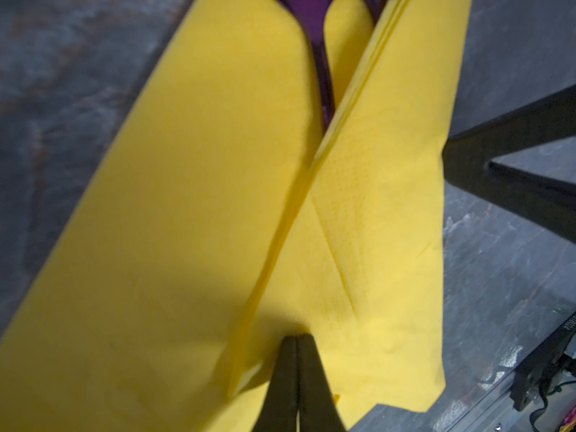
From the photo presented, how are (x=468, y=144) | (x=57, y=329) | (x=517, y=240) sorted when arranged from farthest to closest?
1. (x=517, y=240)
2. (x=468, y=144)
3. (x=57, y=329)

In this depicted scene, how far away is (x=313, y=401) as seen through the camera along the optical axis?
64mm

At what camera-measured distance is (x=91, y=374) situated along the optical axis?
0.222 ft

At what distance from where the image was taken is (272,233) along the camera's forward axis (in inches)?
2.99

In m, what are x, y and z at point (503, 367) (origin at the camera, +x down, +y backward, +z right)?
(0.130, -0.219, 0.198)

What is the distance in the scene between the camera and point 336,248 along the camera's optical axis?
0.08 metres

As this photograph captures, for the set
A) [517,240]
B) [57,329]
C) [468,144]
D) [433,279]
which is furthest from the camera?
[517,240]

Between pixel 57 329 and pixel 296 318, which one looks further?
pixel 296 318

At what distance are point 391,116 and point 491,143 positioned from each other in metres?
0.04

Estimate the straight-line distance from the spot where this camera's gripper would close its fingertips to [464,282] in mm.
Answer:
114

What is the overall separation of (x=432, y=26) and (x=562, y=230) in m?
0.07

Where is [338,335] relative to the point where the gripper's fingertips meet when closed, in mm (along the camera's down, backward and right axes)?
(-6, -1, 19)

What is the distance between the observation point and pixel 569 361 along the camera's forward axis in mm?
260

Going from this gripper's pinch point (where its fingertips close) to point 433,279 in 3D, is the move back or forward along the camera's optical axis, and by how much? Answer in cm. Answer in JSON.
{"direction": "forward", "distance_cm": 1.9}

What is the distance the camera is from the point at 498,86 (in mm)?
102

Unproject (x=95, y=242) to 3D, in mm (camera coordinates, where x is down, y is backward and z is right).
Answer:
(6, -59, -46)

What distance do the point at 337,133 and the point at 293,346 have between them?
0.224 ft

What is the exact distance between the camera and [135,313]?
2.67 inches

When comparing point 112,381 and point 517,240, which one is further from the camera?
point 517,240

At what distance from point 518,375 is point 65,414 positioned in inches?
13.98

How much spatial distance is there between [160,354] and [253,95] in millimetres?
75

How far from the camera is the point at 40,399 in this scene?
64 millimetres

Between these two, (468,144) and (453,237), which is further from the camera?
(453,237)

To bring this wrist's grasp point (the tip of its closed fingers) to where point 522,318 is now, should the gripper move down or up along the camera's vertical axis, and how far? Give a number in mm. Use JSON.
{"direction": "down", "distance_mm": 31}

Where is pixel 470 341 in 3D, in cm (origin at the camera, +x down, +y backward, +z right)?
(8.3, -17.0, 12.9)

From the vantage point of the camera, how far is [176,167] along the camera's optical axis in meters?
0.06

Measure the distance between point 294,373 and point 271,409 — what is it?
13 millimetres
